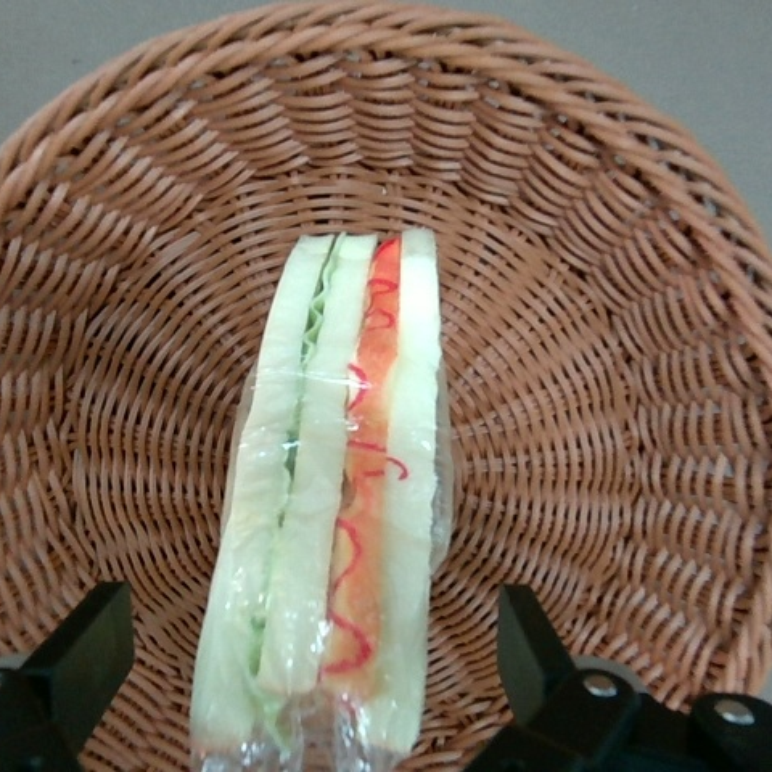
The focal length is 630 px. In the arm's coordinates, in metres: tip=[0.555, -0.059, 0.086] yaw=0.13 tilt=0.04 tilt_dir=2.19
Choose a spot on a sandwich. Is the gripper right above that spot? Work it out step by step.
Sandwich: pixel (328, 529)
Going straight down, the gripper lands at: (320, 594)
Offset right in the image ≈ 0.004 m
Offset up in the image ≈ 0.025 m
Image right, in the arm's axes = (cos(yaw), sin(yaw)) = (cos(0.13), sin(0.13)) = (0.992, 0.130)
Image up, in the arm's axes = (-sin(yaw), cos(yaw)) = (-0.130, 0.992)
Move = offset right × image right + offset up × image up = 0.004 × (0.992, 0.130) + 0.025 × (-0.130, 0.992) = (0.001, 0.025) m
Target = tip + move = (0.555, -0.059) + (0.001, 0.025) = (0.556, -0.034) m
Length of the move = √(0.001² + 0.025²) = 0.025 m
Lined up (within 0.02 m)? 0.025 ≥ 0.02, so no
